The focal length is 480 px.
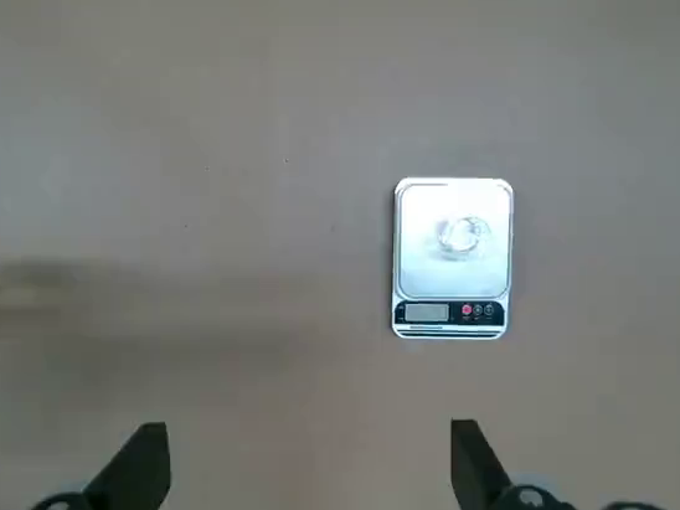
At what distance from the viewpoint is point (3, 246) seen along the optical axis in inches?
24.71

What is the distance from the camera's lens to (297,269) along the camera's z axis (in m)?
0.626

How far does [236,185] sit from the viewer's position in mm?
617

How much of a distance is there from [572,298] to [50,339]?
0.693 m

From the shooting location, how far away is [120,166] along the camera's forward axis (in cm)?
61.6

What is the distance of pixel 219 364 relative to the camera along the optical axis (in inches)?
25.13

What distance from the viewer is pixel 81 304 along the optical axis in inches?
24.94

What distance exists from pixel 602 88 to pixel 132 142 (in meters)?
0.599

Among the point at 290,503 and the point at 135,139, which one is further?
the point at 290,503

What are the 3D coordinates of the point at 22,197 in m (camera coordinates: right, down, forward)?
(-0.413, -0.074, 0.621)

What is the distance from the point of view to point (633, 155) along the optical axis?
1.985ft

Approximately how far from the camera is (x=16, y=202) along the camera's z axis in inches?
24.50

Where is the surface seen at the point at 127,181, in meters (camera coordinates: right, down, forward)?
(-0.275, -0.095, 0.618)

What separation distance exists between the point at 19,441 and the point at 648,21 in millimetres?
985

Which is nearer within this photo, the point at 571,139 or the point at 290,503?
the point at 571,139

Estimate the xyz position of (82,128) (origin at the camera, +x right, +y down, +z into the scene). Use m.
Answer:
(-0.330, -0.162, 0.612)

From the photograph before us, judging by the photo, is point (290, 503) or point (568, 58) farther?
point (290, 503)

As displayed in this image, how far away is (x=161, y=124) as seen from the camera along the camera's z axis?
0.611 m

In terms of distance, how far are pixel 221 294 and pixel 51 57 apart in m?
0.369

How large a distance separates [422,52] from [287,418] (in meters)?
0.505

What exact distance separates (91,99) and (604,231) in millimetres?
679
